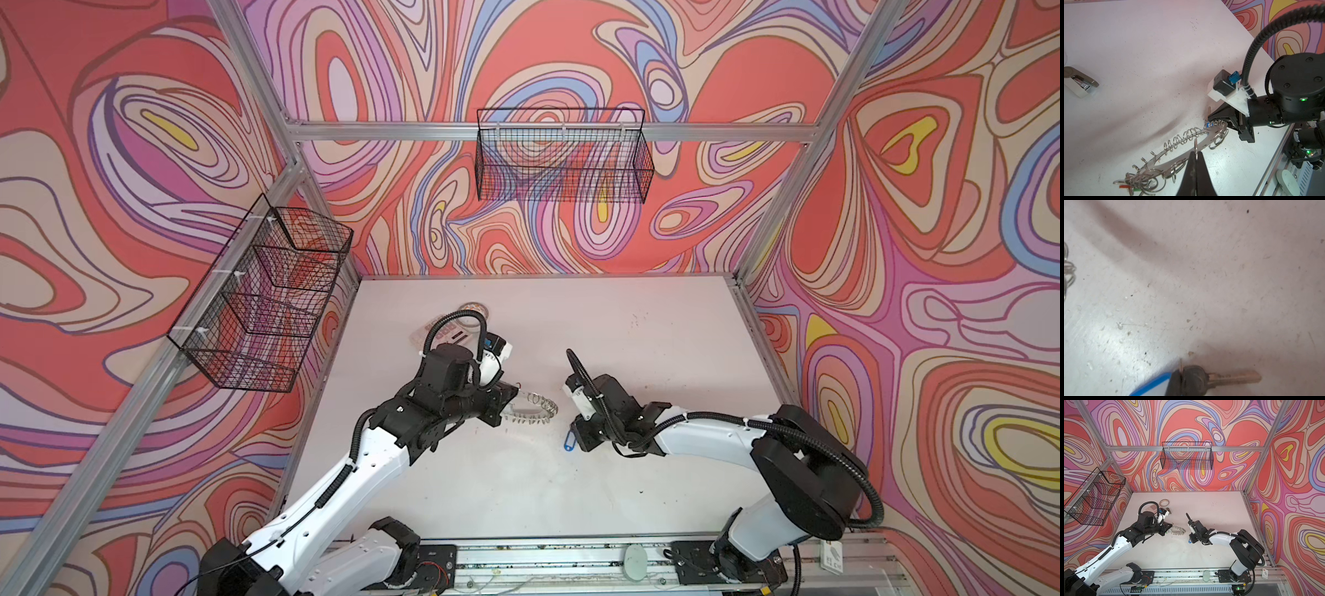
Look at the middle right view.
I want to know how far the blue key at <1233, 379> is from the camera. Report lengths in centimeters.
11.9
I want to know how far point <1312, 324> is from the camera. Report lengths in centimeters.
11.5
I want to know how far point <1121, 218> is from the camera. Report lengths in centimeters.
13.2
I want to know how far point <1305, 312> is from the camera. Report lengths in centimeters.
11.6
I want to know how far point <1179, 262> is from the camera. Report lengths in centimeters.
12.5
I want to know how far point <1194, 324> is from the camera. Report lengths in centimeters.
12.3
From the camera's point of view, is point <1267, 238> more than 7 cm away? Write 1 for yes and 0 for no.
1
